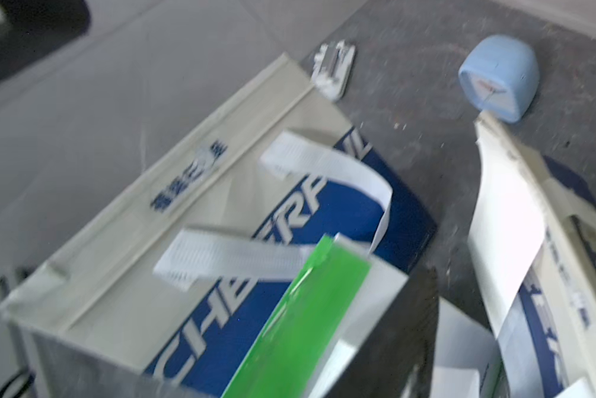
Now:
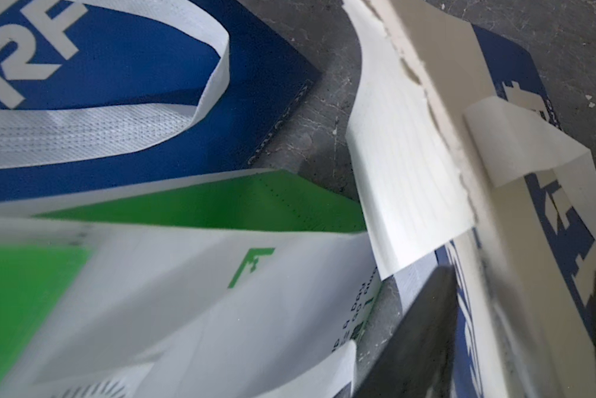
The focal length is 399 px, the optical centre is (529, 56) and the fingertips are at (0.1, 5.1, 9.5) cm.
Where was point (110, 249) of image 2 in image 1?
[375, 267]
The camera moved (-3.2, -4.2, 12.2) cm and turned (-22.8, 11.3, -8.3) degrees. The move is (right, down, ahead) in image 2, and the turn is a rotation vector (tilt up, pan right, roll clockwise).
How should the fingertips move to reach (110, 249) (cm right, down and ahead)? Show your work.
Match in image 1: (375, 267)
Lens distortion: small
With the camera's turn undone = (375, 267) rotated by (22.8, -11.3, 8.3) degrees = (281, 74)
Shift in y = 74 − 249 = -175 px
Pixels from centre = 74 − 56 = 18 px
Depth = (focal length × move down − pixels from centre × move ahead) ÷ shift = (399 × (-4.2) − 18 × 12.2) ÷ (-175) = (-1675.8 − 219.6) ÷ (-175) = -1895.4 ÷ (-175) = 10.8 cm
Right of the camera ≈ -11.4 cm
Down from the camera ≈ 4.9 cm
Offset = (right, down, depth) − fingertips = (-11.4, 4.9, 10.8) − (0.1, 5.1, 9.5) = (-11.5, -0.2, 1.3) cm
Is that point where the fingertips would close? no
